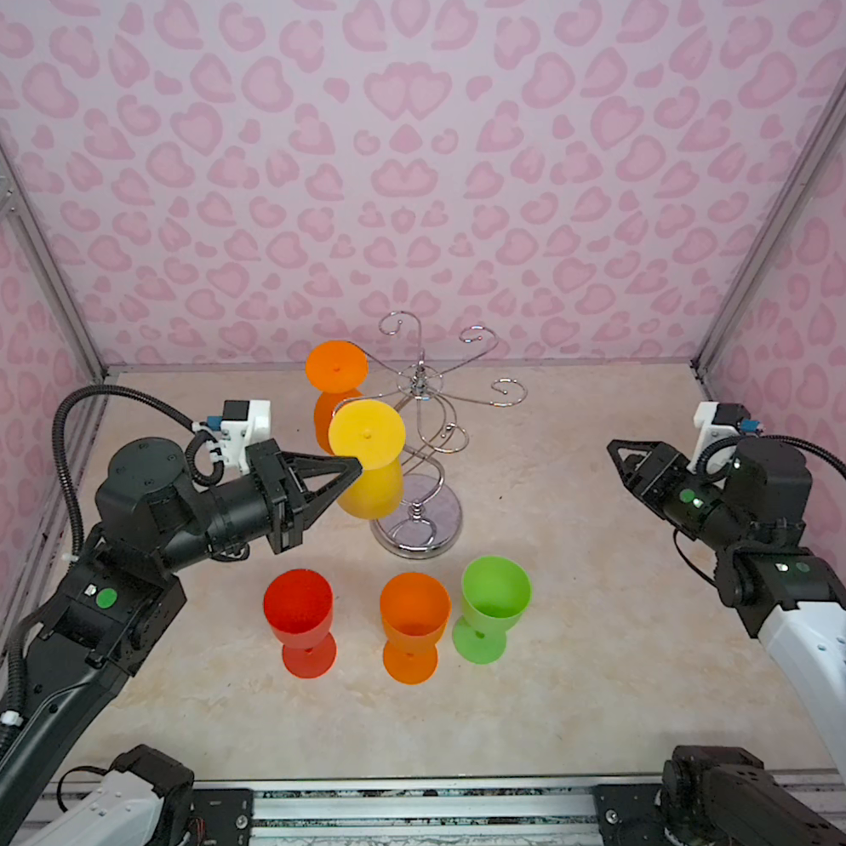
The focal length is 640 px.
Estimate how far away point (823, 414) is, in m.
0.96
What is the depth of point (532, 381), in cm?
123.4
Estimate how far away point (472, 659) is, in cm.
87.5
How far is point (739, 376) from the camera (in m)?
1.17
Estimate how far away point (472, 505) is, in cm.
103.0
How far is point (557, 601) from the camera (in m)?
0.93
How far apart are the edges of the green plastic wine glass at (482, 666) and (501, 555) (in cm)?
19.7
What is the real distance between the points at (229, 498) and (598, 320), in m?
0.88
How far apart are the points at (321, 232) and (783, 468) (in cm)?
74.6
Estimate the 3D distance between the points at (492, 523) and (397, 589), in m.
0.30
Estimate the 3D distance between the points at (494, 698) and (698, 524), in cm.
36.5
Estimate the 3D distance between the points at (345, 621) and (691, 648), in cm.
48.0
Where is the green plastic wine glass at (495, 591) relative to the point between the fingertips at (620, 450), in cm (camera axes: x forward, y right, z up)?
3.4, -14.7, -18.4
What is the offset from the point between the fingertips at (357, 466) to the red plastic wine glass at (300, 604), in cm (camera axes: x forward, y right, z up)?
17.8, -7.5, -18.3
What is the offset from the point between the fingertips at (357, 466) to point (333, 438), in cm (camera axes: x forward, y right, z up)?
1.3, -2.4, 2.7
